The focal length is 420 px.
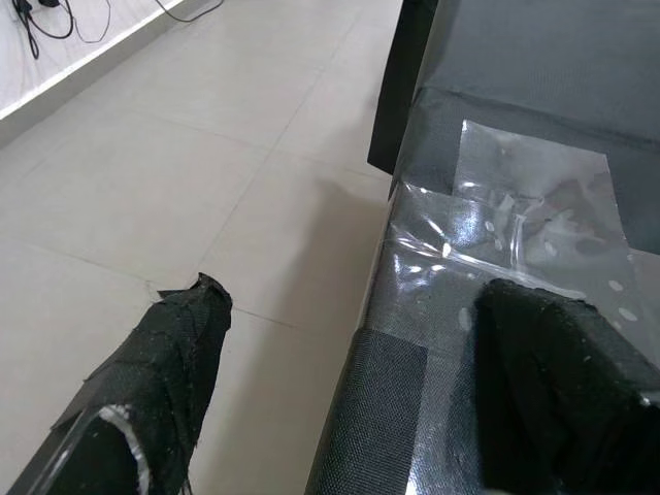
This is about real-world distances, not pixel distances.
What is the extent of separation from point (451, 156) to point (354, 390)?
0.104m

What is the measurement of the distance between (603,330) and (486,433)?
3.6cm

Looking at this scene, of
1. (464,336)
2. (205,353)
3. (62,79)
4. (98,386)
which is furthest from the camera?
(62,79)

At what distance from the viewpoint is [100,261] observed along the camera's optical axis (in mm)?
932

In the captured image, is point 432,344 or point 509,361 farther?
point 432,344

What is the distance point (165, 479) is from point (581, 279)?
0.389 feet

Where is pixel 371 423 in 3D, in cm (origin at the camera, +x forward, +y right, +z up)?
(10.4, 1.0, -4.3)

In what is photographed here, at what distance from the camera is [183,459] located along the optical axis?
0.071m

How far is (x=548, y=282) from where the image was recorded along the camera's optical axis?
12.2cm

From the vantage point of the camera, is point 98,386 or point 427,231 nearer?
point 98,386

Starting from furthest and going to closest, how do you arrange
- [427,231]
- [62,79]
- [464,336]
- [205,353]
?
[62,79]
[427,231]
[464,336]
[205,353]

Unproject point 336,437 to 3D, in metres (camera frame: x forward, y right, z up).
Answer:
(0.101, 0.001, -0.045)

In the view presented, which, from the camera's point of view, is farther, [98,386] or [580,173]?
[580,173]

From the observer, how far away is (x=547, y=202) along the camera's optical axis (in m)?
0.146

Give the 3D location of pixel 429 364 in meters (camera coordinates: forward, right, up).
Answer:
(0.112, 0.026, -0.030)

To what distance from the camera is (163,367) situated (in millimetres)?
66

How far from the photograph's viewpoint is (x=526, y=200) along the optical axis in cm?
14.4

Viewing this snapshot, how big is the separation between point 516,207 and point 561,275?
0.028m

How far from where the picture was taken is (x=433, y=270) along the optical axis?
13.2cm

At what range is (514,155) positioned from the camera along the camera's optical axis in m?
0.165

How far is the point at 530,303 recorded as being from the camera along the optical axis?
0.085 meters

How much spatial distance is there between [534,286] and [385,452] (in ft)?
0.202

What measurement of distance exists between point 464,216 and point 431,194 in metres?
0.019
